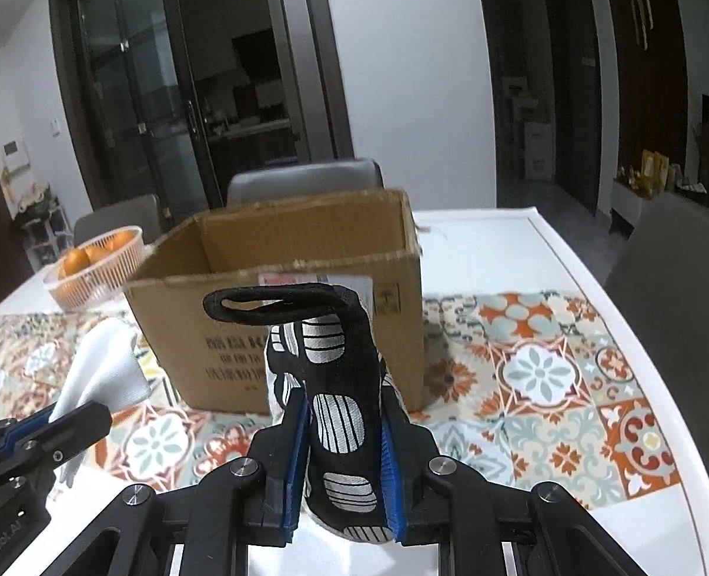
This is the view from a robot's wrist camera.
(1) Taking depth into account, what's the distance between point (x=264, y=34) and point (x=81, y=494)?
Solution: 380.6 centimetres
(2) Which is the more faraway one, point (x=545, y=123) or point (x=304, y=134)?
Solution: point (x=545, y=123)
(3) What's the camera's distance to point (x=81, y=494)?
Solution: 22.9 centimetres
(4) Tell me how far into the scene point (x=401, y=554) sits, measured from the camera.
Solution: 19.0 centimetres
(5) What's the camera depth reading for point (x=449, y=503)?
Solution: 6.6 centimetres
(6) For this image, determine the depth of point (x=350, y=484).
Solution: 9.6 centimetres
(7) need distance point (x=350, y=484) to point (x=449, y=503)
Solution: 3.9 centimetres
